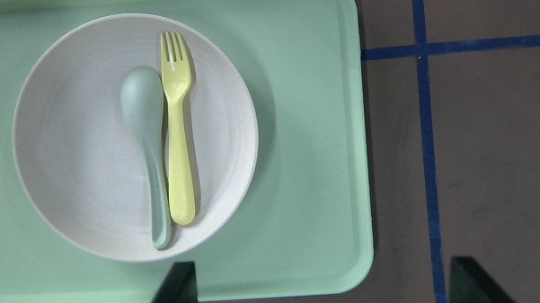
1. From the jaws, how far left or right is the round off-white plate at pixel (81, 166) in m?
0.191 meters left
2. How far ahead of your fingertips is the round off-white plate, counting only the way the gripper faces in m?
0.193 meters
